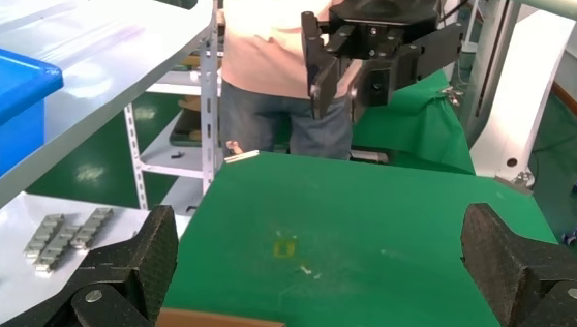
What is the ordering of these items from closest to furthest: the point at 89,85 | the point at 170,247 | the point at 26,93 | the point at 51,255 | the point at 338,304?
the point at 170,247, the point at 26,93, the point at 89,85, the point at 338,304, the point at 51,255

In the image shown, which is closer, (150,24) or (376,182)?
(150,24)

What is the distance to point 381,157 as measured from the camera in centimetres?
142.7

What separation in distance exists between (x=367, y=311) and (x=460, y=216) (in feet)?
1.01

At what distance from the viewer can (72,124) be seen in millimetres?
388

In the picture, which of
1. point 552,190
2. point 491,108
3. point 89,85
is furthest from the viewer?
point 552,190

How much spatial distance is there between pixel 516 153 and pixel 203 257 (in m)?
1.80

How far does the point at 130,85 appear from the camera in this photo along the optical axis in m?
0.48

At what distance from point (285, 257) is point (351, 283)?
0.341 feet

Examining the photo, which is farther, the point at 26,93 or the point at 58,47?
the point at 58,47

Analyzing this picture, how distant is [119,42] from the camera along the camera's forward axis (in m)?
0.59

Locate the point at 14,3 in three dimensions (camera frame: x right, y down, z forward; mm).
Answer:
(-374, -218, 622)

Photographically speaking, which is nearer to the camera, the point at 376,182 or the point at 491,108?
the point at 376,182

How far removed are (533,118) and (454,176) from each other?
1.27m

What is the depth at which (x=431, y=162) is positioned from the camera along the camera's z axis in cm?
138.1

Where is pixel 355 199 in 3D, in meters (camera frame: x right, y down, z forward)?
(0.122, 0.066, 0.820)

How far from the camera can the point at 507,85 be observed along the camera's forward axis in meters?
1.94

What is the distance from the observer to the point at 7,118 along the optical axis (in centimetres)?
30.3

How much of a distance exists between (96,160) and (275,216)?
6.134 feet

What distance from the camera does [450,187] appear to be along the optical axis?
0.88m

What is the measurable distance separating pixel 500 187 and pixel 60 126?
80.1 cm

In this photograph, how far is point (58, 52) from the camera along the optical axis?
534 millimetres

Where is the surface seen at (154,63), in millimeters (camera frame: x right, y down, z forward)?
(-158, -118, 539)
